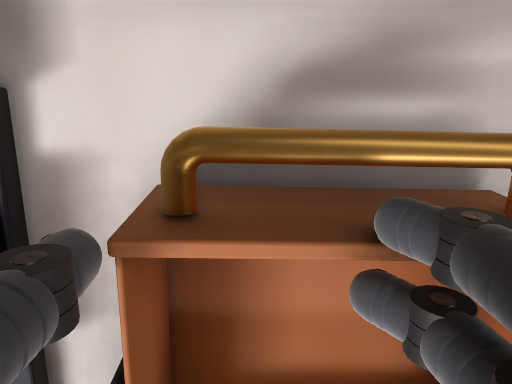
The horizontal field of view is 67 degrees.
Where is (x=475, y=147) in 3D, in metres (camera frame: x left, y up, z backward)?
(-0.093, 0.019, -0.164)

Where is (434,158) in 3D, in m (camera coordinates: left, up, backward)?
(-0.076, 0.014, -0.165)

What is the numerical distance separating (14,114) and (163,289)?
0.133 m

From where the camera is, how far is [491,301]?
0.323 ft

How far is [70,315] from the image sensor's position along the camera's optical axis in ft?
0.402

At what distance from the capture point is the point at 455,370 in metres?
0.109

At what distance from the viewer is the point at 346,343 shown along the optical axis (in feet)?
0.841

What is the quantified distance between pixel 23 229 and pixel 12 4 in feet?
0.417

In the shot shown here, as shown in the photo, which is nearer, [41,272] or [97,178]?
[41,272]

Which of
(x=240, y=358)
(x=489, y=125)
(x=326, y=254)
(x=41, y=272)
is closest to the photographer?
(x=41, y=272)

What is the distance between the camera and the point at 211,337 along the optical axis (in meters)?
0.253

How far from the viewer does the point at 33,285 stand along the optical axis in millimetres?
108

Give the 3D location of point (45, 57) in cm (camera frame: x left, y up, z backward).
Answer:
(11.7, 7.5, -21.5)

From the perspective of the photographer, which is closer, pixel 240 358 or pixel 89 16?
pixel 89 16

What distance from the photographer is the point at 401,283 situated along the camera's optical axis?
14.4cm

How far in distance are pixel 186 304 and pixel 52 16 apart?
0.599ft

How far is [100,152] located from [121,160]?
0.51 inches

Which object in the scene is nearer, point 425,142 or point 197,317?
point 425,142

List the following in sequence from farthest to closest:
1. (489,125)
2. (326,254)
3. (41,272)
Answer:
(489,125)
(326,254)
(41,272)

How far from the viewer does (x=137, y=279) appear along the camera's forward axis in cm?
17.4

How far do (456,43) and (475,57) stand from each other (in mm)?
14

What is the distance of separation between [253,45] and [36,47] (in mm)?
120

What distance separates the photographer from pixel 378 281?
146mm
